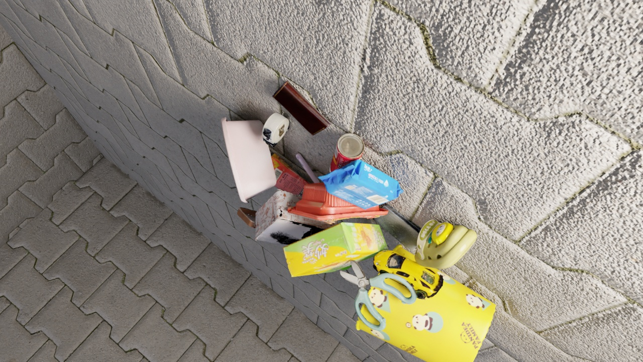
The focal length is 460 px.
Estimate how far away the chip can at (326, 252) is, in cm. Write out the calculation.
Edges: (297, 250), (355, 250)
Real span parallel to the image plane ≈ 17.1 cm
Span in pixels = 355 - 297 = 58 px
Depth = focal length · real span / span in pixels = 460 · 17.1 / 58 = 135.6 cm
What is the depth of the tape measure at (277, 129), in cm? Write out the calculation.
Edges: (283, 115), (266, 142)
Real span parallel to the image plane ≈ 7.1 cm
Span in pixels = √((283 - 266)² + (142 - 115)²) = 32 px
Depth = focal length · real span / span in pixels = 460 · 7.1 / 32 = 102.1 cm
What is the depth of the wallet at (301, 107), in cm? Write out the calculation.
Edges: (279, 88), (322, 130)
Real span parallel to the image plane ≈ 12.4 cm
Span in pixels = √((322 - 279)² + (130 - 88)²) = 60 px
Depth = focal length · real span / span in pixels = 460 · 12.4 / 60 = 95.1 cm
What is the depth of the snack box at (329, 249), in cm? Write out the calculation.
Edges: (287, 268), (380, 228)
Real span parallel to the image plane ≈ 22.8 cm
Span in pixels = √((380 - 287)² + (268 - 228)²) = 101 px
Depth = focal length · real span / span in pixels = 460 · 22.8 / 101 = 103.8 cm
